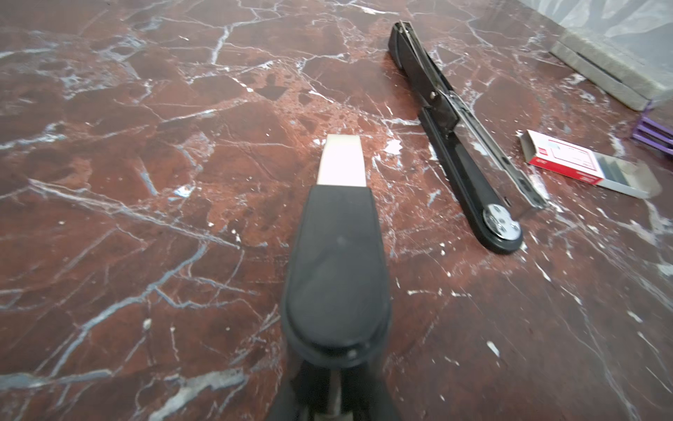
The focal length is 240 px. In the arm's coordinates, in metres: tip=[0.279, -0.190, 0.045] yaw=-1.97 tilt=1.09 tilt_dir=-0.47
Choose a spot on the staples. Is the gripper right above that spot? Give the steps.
Staples: pixel (563, 164)
Spot straight below the gripper: (333, 346)
Error right in the picture ≈ 0.227 m
Error up in the picture ≈ 0.150 m
Picture right, in the arm's axes = (cos(yaw), sin(yaw)) = (cos(-1.97), sin(-1.97)) = (-0.389, -0.921)
Picture up, in the arm's axes = (-sin(yaw), cos(yaw)) = (0.921, -0.389)
Move = error right × picture right + error up × picture up = 0.227 × (-0.389, -0.921) + 0.150 × (0.921, -0.389) = (0.050, -0.267) m
New position = tip + move = (0.279, -0.190) + (0.050, -0.267) = (0.329, -0.457) m
Distance to move = √(0.050² + (-0.267)²) = 0.272 m
Lined up (within 0.02 m)? 0.272 ≥ 0.02, so no
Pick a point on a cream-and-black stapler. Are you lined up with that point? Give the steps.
Cream-and-black stapler: pixel (464, 174)
Spot straight below the gripper: (333, 346)
Error right in the picture ≈ 0.119 m
Error up in the picture ≈ 0.127 m
Picture right, in the arm's axes = (cos(yaw), sin(yaw)) = (cos(-1.97), sin(-1.97)) = (-0.389, -0.921)
Picture up, in the arm's axes = (-sin(yaw), cos(yaw)) = (0.921, -0.389)
Move = error right × picture right + error up × picture up = 0.119 × (-0.389, -0.921) + 0.127 × (0.921, -0.389) = (0.071, -0.159) m
New position = tip + move = (0.279, -0.190) + (0.071, -0.159) = (0.350, -0.349) m
Distance to move = √(0.071² + (-0.159)²) = 0.174 m
Lined up (within 0.02 m)? 0.174 ≥ 0.02, so no
